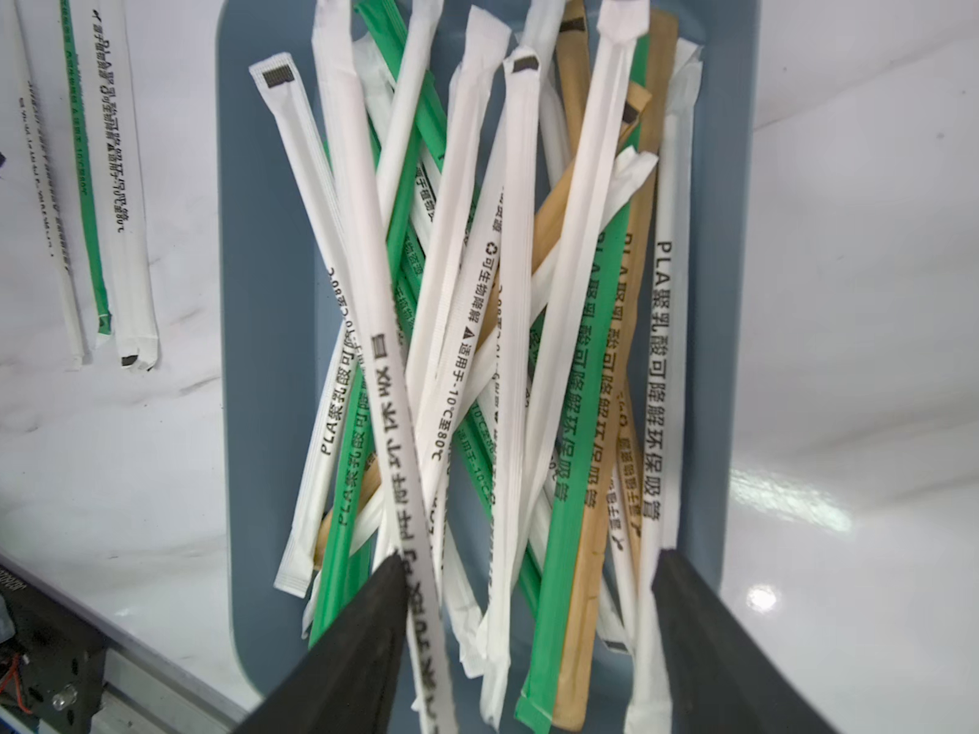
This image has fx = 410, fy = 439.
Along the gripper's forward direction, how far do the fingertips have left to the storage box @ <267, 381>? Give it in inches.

3.4 inches

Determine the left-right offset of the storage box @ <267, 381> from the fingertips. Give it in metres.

Left by 0.111 metres

